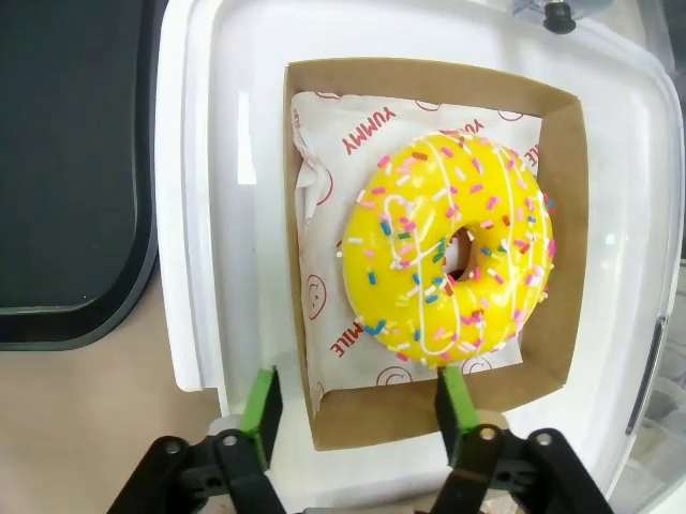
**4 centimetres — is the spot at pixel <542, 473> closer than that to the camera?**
no

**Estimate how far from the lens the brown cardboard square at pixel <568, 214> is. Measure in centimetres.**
15.7 centimetres

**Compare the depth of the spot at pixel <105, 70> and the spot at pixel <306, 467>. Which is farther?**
the spot at pixel <306, 467>

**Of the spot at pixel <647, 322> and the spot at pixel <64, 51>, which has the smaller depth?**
the spot at pixel <64, 51>

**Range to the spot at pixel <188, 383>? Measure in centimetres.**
13.3 centimetres

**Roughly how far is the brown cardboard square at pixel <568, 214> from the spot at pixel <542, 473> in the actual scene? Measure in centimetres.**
12.2 centimetres

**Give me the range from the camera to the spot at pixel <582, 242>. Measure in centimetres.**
15.2 centimetres

